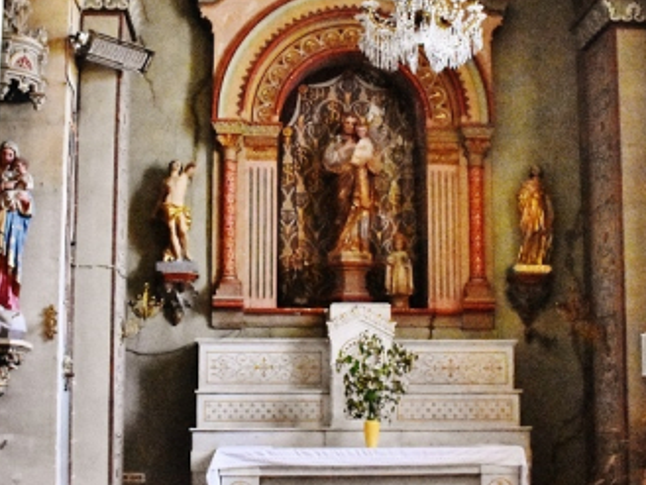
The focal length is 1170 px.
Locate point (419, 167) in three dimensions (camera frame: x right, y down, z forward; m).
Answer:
(0.77, -0.60, 9.39)

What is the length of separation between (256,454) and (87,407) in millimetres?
1197

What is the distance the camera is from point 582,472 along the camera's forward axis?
28.6 feet

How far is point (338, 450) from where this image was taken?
7604mm

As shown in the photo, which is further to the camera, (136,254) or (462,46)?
(136,254)

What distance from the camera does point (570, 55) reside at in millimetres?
9323

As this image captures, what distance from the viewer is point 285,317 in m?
8.87

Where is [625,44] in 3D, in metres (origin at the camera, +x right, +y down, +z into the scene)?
(2.16, -1.41, 8.36)

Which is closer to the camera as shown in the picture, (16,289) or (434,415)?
(16,289)

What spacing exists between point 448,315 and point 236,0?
9.60ft

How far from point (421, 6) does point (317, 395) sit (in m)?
2.79

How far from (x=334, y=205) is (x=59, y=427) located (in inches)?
119

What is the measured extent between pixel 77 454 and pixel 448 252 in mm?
3186

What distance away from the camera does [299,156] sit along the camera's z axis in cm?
947

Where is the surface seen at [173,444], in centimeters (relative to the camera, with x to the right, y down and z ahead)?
(-110, 150, 867)

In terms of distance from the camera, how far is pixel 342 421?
8.18 metres

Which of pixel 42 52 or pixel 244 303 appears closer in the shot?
pixel 42 52

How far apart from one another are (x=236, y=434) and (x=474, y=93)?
128 inches

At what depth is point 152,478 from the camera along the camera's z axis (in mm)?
8601

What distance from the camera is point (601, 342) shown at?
840cm

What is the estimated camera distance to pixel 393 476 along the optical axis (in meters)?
7.49
